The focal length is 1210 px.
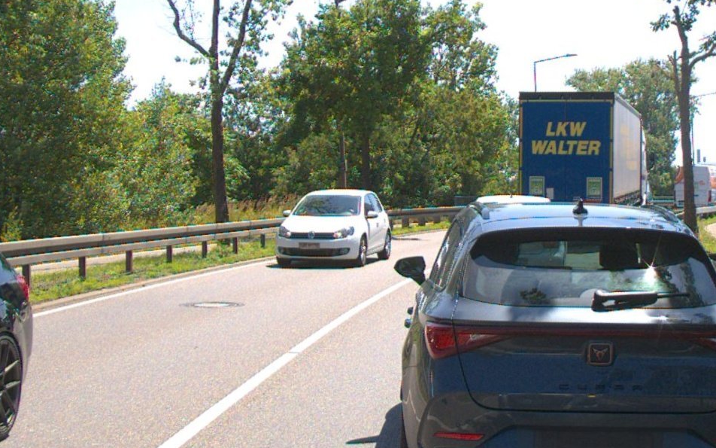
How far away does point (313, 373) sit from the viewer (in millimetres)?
10209

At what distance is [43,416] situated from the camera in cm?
795

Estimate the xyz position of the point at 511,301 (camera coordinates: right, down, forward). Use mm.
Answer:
(656, 319, 5190)

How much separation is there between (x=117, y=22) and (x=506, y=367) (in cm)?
2742

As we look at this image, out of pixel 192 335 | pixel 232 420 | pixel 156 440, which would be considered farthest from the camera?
pixel 192 335

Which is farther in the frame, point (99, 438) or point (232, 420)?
point (232, 420)

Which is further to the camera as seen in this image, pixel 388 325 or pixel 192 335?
pixel 388 325

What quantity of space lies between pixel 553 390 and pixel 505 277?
1.66 feet

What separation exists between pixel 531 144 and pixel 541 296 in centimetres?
2778

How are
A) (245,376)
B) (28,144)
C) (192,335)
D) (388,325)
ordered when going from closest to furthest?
(245,376), (192,335), (388,325), (28,144)

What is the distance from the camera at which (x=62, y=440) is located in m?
7.59

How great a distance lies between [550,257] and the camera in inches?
214

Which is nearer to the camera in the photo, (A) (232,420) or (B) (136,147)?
(A) (232,420)

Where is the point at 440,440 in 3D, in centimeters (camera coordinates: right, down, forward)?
(35, 87, 515)

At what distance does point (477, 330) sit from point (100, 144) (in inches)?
1021

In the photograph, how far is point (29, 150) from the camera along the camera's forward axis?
94.9 ft

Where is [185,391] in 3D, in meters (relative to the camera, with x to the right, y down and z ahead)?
(-1.30, 1.20, 9.34)

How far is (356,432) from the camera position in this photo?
7835 millimetres

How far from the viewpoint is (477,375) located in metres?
5.10

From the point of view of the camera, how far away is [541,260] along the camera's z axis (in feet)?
17.2

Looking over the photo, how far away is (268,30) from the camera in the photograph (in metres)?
28.7

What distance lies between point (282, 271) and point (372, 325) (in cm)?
862

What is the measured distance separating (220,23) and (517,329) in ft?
80.2
